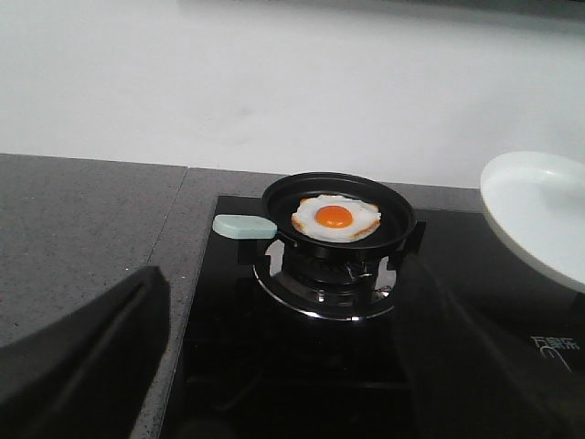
Which is closer to the camera if you compare the spot at x=560, y=358 and the spot at x=129, y=67? Use a full sentence.
The nearer to the camera, of the spot at x=560, y=358 and the spot at x=129, y=67, is the spot at x=560, y=358.
How far does the camera sit from the spot at x=64, y=248, in m? A rough figure will do. Tell me briefly.
The depth of the spot at x=64, y=248 is 0.52 m.
Is the spot at x=558, y=398 nearer the camera than the spot at x=377, y=101 is? (yes/no)
yes
I'd like to know which is nearer the camera: the spot at x=567, y=396 or the spot at x=280, y=232. Use a full sentence.
Between the spot at x=280, y=232 and the spot at x=567, y=396, the nearer to the camera turns out to be the spot at x=567, y=396.
